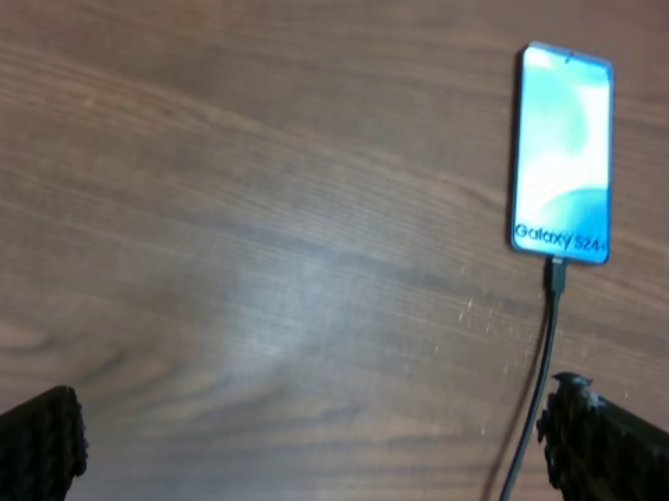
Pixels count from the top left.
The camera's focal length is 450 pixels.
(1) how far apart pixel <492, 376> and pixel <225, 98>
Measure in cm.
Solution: 25.0 centimetres
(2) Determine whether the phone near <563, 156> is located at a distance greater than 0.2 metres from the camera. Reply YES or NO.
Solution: YES
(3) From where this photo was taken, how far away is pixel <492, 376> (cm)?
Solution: 30.2 centimetres
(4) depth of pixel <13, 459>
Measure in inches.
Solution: 2.7 inches
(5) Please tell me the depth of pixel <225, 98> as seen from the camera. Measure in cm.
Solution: 28.7 centimetres
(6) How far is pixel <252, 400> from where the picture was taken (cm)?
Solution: 26.2 centimetres
